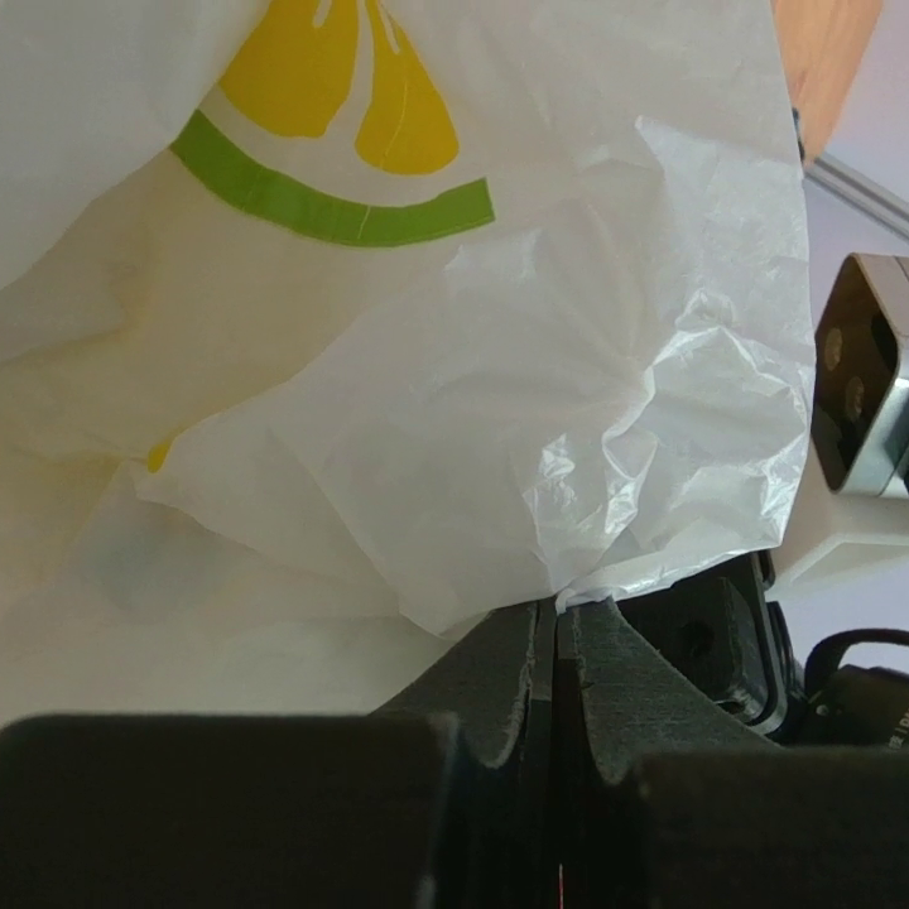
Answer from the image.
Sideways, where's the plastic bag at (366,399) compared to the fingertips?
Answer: My estimate is 1.1 inches to the left.
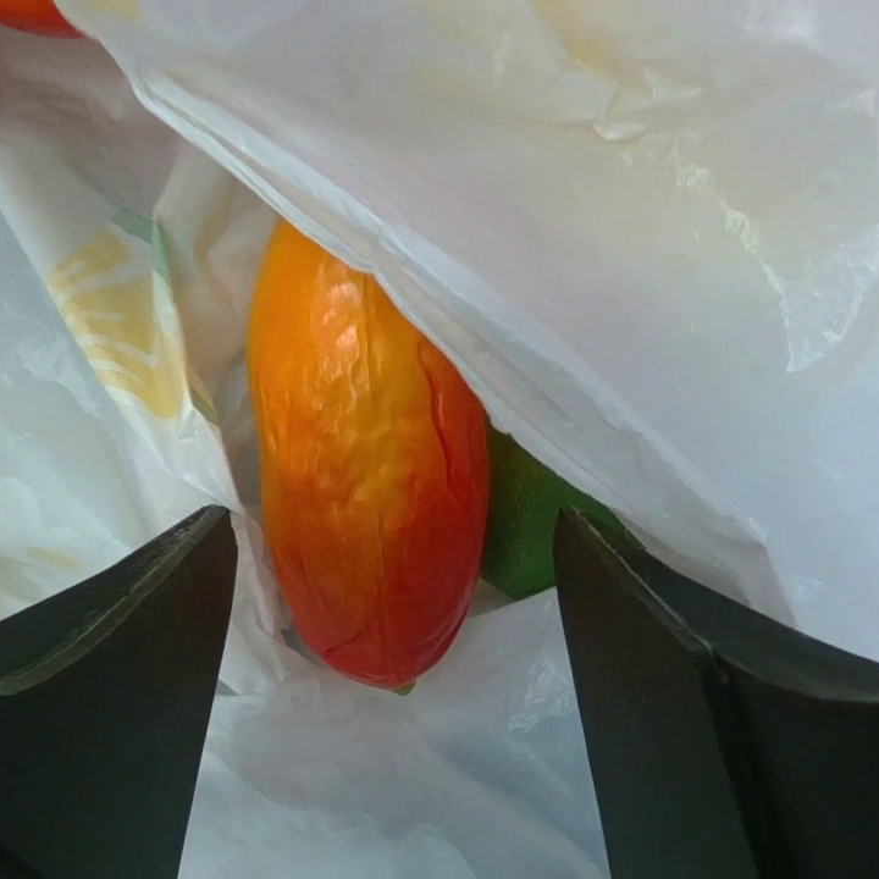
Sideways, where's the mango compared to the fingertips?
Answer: My estimate is 0.2 inches to the left.
